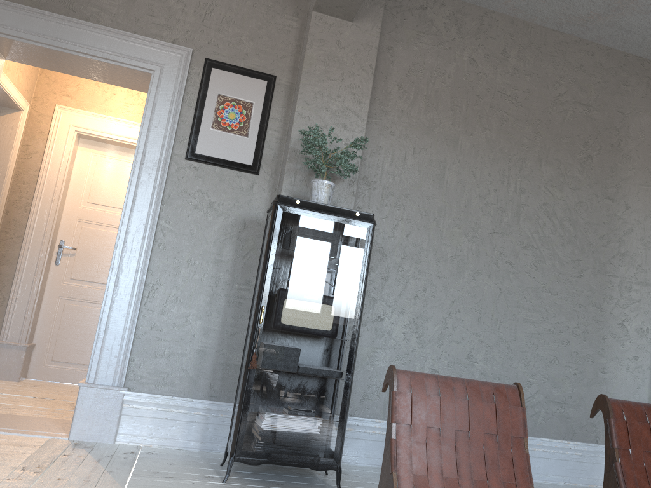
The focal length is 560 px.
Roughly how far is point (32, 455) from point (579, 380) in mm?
3431

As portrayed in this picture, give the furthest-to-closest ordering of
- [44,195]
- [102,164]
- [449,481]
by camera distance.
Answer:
1. [102,164]
2. [44,195]
3. [449,481]

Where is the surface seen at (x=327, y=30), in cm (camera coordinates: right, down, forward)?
(-15, -136, 360)

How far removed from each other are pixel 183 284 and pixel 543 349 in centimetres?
250

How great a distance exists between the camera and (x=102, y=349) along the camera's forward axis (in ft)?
10.5

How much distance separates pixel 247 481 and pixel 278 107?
2.25 m

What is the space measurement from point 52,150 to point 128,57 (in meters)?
2.00

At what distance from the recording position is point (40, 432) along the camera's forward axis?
3119mm

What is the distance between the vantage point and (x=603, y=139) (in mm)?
4317

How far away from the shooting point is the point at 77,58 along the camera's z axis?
343 centimetres

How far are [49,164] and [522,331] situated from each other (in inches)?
164

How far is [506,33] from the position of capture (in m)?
4.19

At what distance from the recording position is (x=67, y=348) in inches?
195

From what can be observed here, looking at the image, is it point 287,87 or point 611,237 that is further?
point 611,237

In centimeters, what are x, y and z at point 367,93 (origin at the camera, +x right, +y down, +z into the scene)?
(12, -97, 363)

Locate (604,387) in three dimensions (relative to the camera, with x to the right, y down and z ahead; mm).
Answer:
(1841, 1037, 4075)

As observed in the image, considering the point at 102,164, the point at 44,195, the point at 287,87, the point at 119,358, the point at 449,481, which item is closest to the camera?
the point at 449,481

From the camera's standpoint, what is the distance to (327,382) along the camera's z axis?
293cm

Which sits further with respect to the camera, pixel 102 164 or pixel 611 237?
pixel 102 164

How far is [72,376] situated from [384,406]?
297 centimetres

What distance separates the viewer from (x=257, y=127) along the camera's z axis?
142 inches

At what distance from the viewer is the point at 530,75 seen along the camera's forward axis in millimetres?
4210

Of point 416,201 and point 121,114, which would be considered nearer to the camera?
point 416,201
